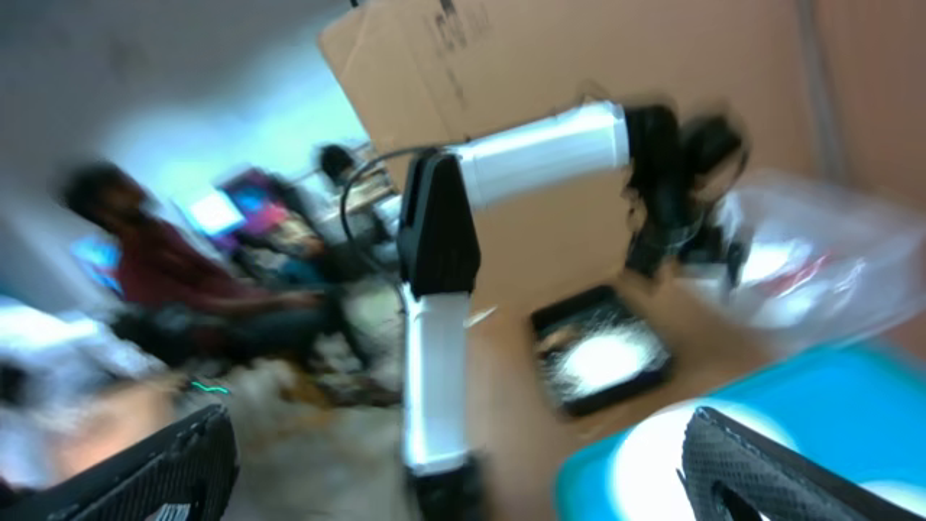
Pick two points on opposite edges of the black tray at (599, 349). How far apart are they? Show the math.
Actual size ≈ 19.9 cm
Opposite edges: (540, 371), (649, 327)
Size in the image = √((649 - 540)² + (371 - 327)²) = 118 px
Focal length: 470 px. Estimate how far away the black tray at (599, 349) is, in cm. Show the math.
Distance from the camera = focal length · actual size / size in the image = 470 · 19.9 / 118 = 79.3 cm
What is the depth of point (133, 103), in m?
3.239
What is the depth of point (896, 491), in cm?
45.1
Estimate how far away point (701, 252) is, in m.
0.561
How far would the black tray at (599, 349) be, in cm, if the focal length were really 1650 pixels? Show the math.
Distance from the camera = focal length · actual size / size in the image = 1650 · 19.9 / 118 = 278.3 cm
